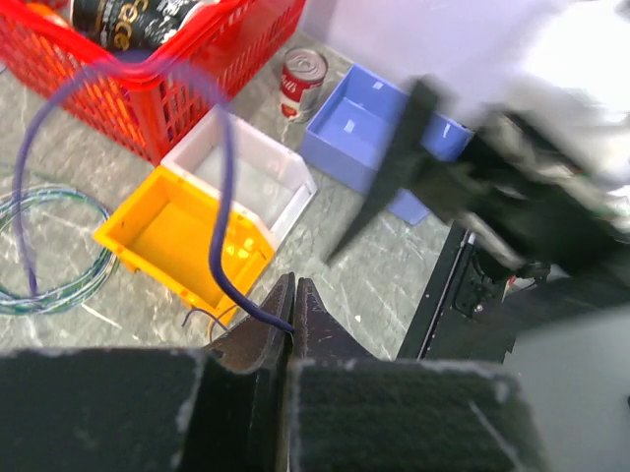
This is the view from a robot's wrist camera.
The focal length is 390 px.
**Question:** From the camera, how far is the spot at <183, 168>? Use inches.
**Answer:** 20.7 in

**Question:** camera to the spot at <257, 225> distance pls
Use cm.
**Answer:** 48.8 cm

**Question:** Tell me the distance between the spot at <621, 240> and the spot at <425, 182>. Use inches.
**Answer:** 4.2 in

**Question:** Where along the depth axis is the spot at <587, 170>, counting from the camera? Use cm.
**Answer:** 16.5 cm

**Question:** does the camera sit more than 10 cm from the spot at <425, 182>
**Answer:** yep

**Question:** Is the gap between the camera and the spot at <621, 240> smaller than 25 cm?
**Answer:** yep

